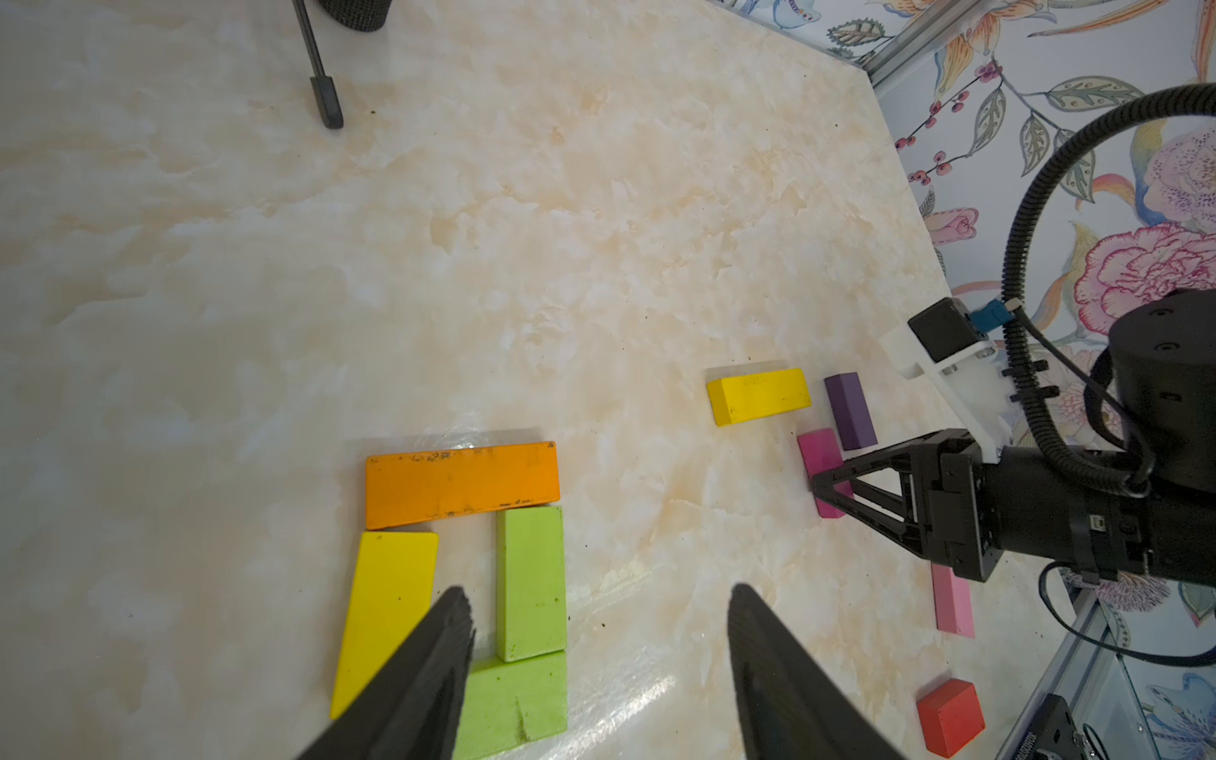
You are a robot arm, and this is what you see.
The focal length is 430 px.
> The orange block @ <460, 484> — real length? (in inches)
Best guess, 3 in.
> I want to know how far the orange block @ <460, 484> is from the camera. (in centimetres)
The orange block @ <460, 484> sits about 19 cm away.
